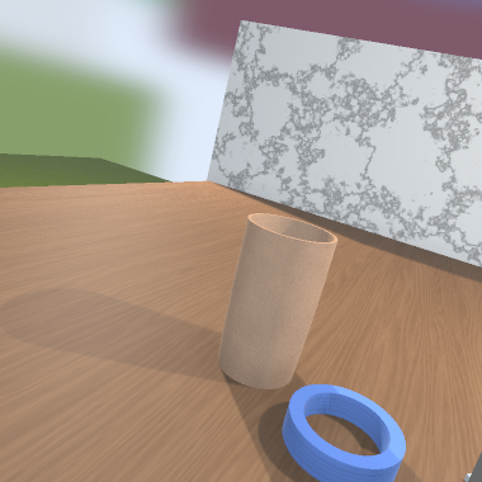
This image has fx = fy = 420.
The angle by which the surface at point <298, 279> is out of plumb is 1 deg.
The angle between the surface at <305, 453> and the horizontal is 90 deg.
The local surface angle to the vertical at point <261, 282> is 1 deg.
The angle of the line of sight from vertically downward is 75 deg.
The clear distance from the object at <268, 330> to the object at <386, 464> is 30 mm.
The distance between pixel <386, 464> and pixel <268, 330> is 145 mm.
